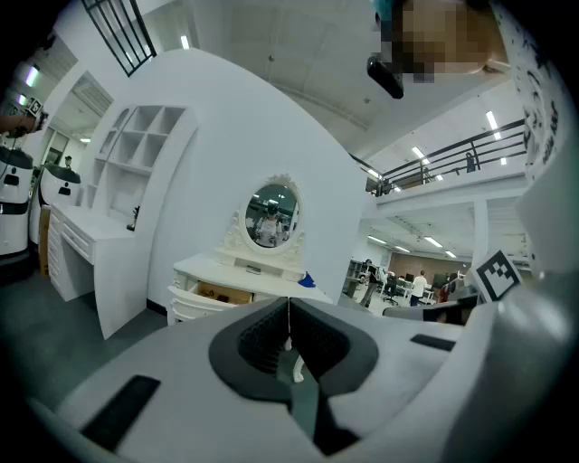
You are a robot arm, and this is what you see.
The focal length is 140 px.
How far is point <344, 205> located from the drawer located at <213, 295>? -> 136.6 cm
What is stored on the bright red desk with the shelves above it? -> The desk is white, not red.
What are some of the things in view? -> Vanity table, mirror, desk with shelves, gripper, railing, people
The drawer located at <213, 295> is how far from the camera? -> 70.2 cm
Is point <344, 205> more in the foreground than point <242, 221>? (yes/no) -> No
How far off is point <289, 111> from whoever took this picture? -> 119.4 cm
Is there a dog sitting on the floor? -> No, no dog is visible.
